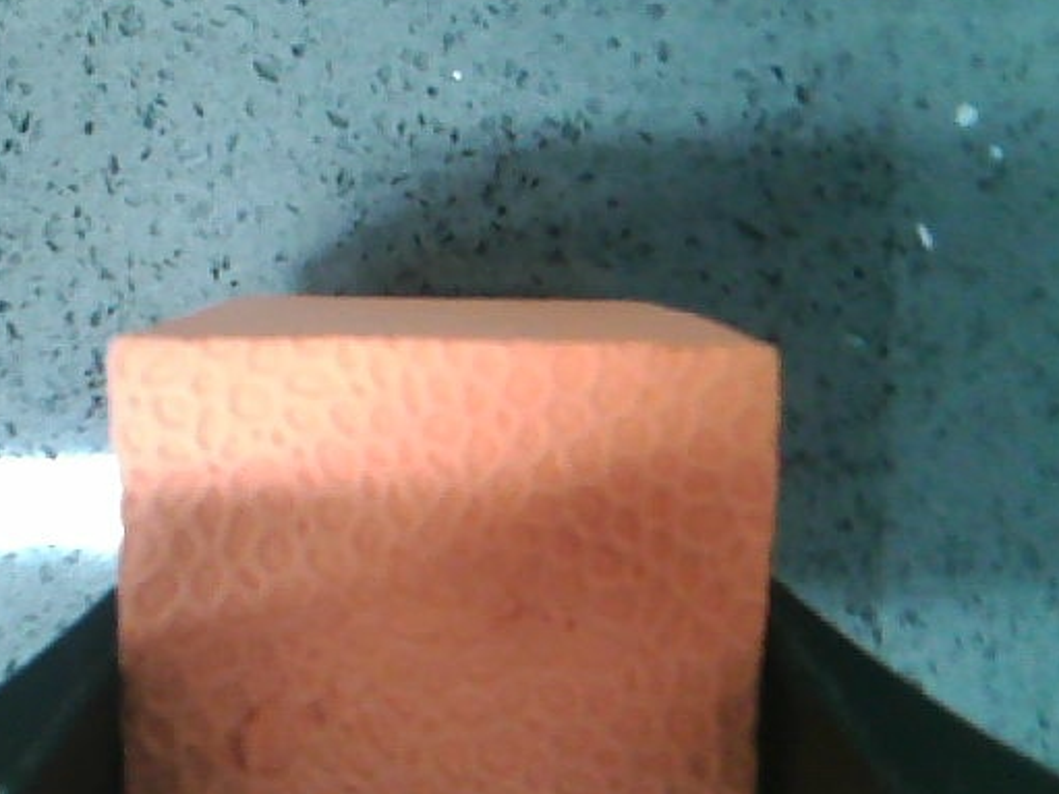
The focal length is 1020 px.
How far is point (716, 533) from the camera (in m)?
0.091
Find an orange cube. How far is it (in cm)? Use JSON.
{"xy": [446, 552], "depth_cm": 9.1}
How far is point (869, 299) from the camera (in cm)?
15.8
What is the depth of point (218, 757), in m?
0.073
